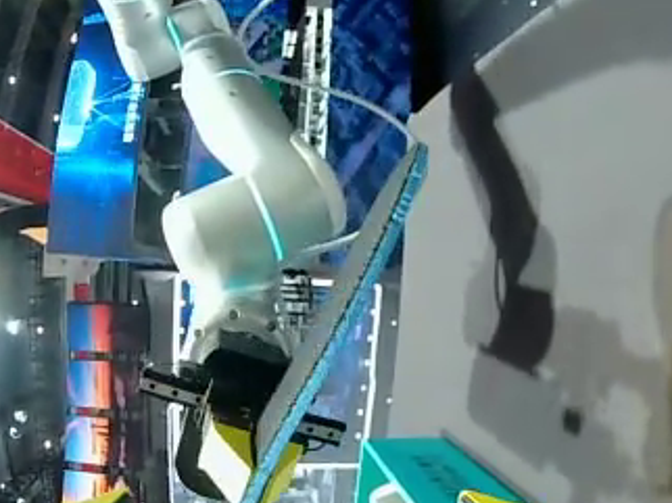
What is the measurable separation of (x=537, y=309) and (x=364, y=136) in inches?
81.75

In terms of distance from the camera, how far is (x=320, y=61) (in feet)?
8.166

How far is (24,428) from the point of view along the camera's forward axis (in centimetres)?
442.7

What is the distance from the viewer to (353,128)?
242.5 cm

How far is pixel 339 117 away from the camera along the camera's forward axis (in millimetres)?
2417

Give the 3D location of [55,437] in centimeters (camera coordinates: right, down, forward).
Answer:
(-412.3, 251.8, 507.5)

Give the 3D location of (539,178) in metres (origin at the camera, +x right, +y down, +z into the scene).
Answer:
(0.247, -0.099, 0.500)

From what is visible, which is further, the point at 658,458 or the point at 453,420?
the point at 453,420

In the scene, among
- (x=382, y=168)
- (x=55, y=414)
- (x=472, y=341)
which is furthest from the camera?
(x=55, y=414)

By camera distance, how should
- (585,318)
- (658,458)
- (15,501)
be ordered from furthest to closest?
(15,501) → (585,318) → (658,458)

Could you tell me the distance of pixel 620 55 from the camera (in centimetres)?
35.1

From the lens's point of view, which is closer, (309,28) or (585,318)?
(585,318)

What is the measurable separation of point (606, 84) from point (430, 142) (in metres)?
0.474

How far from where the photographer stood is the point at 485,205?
0.629 m

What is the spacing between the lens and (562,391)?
16.23 inches

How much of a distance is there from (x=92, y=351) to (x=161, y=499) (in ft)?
7.829

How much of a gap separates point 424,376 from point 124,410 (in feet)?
18.810

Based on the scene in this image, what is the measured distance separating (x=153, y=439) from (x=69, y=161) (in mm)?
4513

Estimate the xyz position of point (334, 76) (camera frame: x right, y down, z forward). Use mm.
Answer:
(2, -1016, 2407)

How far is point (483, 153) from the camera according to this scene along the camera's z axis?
2.113 feet

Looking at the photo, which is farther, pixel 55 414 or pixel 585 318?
pixel 55 414

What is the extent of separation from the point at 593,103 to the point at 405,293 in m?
0.587

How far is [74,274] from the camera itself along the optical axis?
5196 mm
